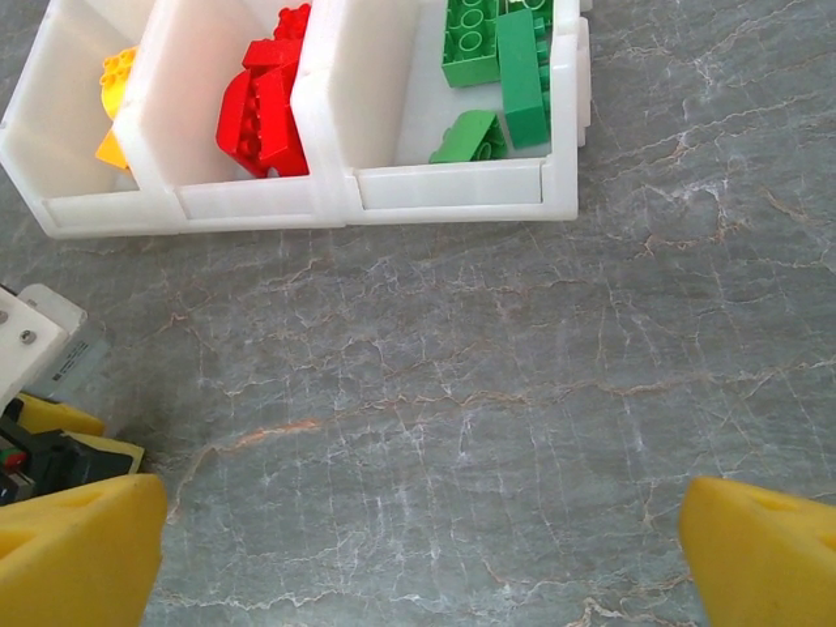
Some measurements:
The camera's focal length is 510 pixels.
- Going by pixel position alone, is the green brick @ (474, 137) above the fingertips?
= yes
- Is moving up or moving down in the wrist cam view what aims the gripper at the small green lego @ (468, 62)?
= up
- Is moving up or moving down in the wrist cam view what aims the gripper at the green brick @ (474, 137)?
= up
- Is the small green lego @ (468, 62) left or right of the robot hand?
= right
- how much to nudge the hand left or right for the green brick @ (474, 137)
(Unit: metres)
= 0.025 right
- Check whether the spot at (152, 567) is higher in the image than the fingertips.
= no
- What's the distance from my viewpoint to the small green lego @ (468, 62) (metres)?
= 0.279
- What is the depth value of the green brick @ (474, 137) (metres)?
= 0.254
